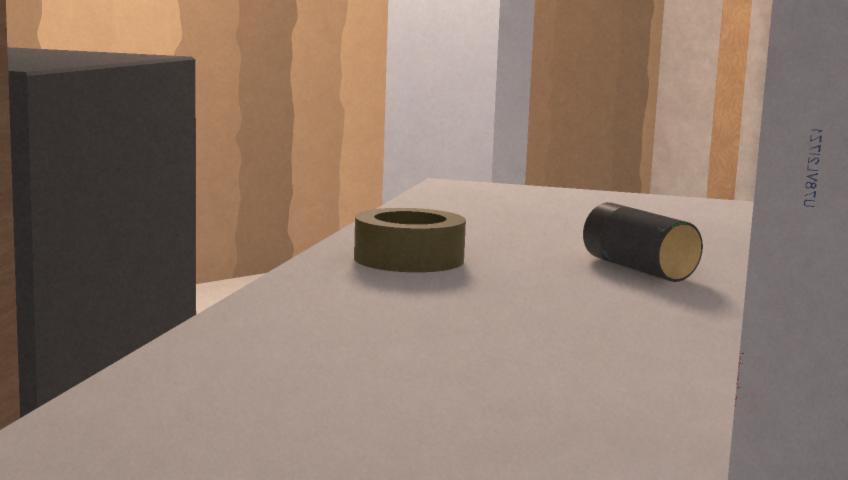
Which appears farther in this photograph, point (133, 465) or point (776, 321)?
point (133, 465)

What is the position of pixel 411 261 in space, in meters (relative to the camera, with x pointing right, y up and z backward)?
(-0.005, -0.009, -0.499)

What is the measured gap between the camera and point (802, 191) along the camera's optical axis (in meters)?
0.234

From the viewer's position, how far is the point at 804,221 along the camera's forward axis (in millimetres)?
234

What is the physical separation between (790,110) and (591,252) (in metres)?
0.305

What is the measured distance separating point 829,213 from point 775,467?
54 mm

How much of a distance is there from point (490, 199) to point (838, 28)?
466mm

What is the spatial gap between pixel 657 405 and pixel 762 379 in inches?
4.10

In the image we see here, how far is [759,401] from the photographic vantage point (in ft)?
0.800

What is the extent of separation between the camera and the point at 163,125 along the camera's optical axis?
160.3 centimetres

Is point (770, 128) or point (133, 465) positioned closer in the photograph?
point (770, 128)

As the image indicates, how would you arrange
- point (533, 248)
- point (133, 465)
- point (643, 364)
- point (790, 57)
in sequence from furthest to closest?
point (533, 248) > point (643, 364) > point (133, 465) > point (790, 57)

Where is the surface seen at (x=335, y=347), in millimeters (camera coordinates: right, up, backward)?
(-29, -35, -390)

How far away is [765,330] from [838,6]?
6.6 cm

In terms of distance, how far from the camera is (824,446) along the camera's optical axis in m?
0.241

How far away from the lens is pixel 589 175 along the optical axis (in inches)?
178.18

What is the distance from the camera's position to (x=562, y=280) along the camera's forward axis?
0.496 metres

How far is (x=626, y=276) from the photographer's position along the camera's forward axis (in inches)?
19.97

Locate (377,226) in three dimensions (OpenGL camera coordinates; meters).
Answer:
(-0.020, 0.006, -0.500)

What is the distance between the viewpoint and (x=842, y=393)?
9.36 inches

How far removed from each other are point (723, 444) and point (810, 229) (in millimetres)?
100

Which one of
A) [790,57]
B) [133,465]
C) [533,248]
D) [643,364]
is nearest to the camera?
[790,57]
